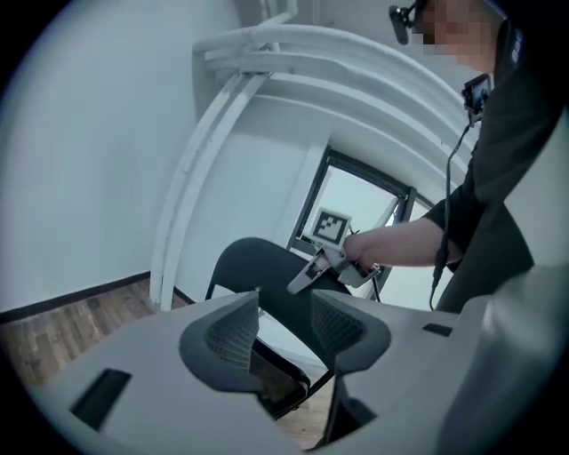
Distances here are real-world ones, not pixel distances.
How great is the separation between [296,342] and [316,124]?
1937 millimetres

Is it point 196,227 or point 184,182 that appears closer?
point 184,182

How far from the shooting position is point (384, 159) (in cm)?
92.7

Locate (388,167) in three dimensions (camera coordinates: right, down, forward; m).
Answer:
(0.954, -0.546, 0.984)

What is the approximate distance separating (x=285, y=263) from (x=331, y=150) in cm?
125.2

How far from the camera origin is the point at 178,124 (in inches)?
31.54

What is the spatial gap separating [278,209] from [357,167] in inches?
34.80

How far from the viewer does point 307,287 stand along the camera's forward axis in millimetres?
265

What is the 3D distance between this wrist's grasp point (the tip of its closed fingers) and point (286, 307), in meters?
0.20

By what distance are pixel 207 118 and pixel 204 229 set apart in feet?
2.80

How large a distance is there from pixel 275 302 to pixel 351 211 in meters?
1.31

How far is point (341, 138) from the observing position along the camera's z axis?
3.119ft

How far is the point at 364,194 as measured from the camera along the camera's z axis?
49.89 inches

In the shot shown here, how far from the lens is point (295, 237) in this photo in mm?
1176

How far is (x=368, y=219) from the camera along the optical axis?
1303 mm

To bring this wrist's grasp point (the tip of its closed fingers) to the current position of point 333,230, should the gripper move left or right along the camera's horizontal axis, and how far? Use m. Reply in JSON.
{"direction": "right", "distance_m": 0.081}

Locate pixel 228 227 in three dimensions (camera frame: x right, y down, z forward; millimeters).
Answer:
(-428, 6, 976)

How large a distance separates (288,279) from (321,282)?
72 mm

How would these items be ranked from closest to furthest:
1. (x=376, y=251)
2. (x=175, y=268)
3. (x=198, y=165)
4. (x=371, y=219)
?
(x=376, y=251)
(x=198, y=165)
(x=175, y=268)
(x=371, y=219)

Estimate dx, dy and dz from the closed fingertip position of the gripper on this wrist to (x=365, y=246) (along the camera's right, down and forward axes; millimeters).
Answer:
(140, -18, 111)

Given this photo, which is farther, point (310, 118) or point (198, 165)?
point (310, 118)

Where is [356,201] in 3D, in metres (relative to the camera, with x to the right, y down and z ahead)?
(0.760, -0.272, 1.293)

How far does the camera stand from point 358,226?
132.9 centimetres

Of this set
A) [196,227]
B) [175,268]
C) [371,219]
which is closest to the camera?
[175,268]

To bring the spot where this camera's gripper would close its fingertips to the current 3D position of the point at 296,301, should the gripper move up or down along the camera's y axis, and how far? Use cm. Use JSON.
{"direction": "down", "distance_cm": 10.8}

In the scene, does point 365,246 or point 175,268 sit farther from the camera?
point 175,268

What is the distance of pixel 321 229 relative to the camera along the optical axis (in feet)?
0.79
